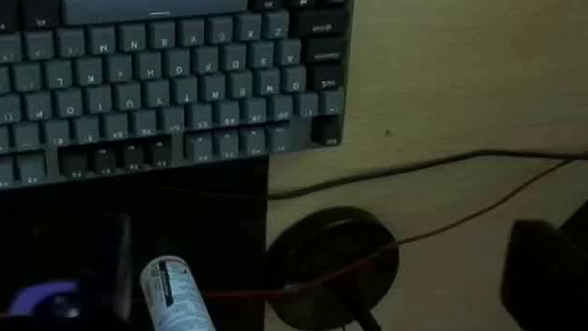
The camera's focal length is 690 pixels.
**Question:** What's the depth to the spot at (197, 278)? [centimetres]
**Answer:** 57.4

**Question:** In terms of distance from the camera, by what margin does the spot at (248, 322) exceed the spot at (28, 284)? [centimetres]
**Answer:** 10.9

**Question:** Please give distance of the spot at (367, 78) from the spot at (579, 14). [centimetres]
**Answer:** 18.4

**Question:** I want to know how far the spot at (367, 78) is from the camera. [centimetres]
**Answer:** 54.3

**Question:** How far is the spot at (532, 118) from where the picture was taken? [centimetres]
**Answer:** 62.8

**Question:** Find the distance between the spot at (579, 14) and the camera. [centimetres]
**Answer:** 59.0

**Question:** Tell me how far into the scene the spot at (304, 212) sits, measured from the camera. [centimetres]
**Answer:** 58.5

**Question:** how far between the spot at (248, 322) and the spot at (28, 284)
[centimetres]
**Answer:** 20.2

